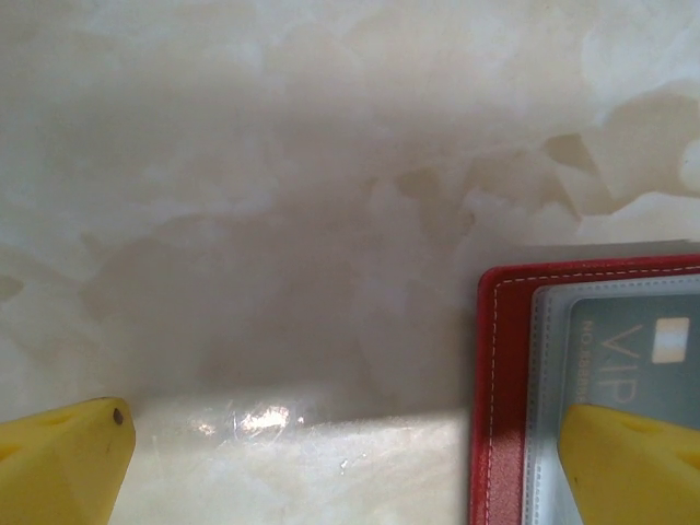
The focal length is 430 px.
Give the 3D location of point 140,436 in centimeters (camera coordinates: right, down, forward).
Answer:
(-4.9, 4.1, 10.2)

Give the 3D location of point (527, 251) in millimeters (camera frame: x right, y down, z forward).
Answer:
(45, -4, 104)

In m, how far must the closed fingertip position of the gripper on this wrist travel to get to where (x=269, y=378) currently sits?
0.022

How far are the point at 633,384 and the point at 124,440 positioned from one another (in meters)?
0.117

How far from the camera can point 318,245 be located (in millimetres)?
98

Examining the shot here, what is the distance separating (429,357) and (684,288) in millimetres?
62

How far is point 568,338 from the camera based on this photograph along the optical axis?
9.9 cm

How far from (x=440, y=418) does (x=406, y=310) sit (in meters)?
0.031

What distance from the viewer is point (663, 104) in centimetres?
10.1

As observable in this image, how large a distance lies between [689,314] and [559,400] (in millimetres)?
37

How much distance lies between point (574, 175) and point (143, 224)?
100mm

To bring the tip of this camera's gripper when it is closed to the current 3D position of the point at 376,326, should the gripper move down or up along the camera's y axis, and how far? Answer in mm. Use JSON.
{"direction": "up", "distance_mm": 20}

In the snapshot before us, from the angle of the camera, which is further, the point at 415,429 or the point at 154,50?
the point at 415,429

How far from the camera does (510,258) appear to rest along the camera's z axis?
104 mm

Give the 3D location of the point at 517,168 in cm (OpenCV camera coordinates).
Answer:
(4.1, -2.3, 10.0)

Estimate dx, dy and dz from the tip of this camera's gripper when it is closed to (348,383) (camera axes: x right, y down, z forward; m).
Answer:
(0.001, -0.006, 0.012)

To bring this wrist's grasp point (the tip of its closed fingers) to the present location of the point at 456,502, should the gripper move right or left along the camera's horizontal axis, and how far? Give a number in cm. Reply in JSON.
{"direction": "right", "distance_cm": 3.0}

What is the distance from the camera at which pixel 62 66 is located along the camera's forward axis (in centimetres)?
8.6

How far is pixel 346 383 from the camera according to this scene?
105 mm

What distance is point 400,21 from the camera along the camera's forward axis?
91 millimetres

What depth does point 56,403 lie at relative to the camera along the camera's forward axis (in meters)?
0.099

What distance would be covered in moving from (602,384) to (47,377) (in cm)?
13.0

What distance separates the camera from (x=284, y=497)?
10.9 centimetres
